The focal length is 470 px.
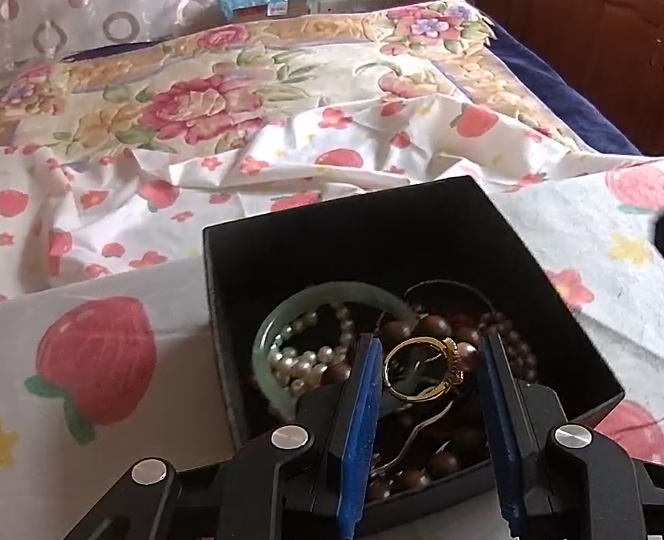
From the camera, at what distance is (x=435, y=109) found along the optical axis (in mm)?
771

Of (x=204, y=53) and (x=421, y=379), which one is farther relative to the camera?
(x=204, y=53)

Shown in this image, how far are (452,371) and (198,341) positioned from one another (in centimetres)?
12.6

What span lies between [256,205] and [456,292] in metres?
0.502

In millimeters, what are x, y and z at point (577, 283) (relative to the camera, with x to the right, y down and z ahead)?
(136, 10, 237)

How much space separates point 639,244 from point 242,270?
240mm

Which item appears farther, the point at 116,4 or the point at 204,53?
the point at 116,4

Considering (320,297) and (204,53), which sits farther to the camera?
(204,53)

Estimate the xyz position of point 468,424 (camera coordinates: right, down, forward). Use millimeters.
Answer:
(51, 62, 173)

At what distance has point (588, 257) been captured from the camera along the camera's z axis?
249 millimetres

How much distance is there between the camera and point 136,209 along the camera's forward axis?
689 millimetres

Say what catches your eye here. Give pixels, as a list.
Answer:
- gold ring (425, 365)

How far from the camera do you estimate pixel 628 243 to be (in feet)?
0.836

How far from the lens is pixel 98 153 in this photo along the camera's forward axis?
827 millimetres

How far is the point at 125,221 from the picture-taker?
66.5 centimetres

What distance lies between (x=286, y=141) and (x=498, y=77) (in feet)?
1.778

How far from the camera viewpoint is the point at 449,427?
17.4cm

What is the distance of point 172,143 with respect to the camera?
830 millimetres
